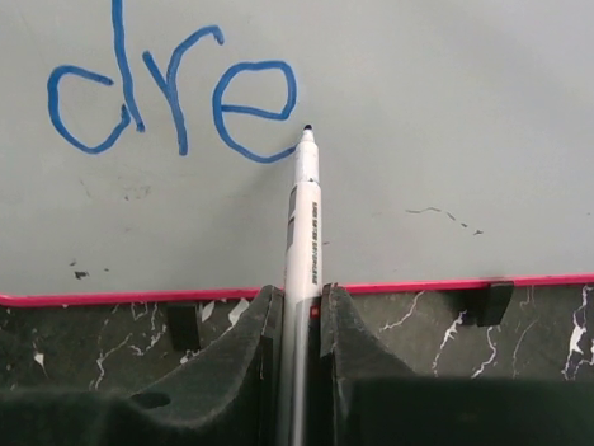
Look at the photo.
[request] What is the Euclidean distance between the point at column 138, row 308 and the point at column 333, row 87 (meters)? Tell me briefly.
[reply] approx 0.16 meters
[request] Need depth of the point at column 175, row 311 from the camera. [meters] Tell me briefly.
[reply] Around 0.26 meters.
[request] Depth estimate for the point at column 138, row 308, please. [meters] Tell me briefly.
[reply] Roughly 0.28 meters.
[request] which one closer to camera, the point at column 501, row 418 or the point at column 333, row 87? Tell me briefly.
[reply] Going with the point at column 501, row 418.
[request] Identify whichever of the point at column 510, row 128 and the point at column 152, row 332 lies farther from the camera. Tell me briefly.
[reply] The point at column 152, row 332.
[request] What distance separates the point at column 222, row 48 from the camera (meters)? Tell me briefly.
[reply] 0.18 meters from the camera.
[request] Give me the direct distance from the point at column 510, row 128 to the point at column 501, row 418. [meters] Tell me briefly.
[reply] I'd say 0.20 meters.
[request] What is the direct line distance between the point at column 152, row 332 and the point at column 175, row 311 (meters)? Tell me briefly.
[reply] Somewhere around 0.03 meters.
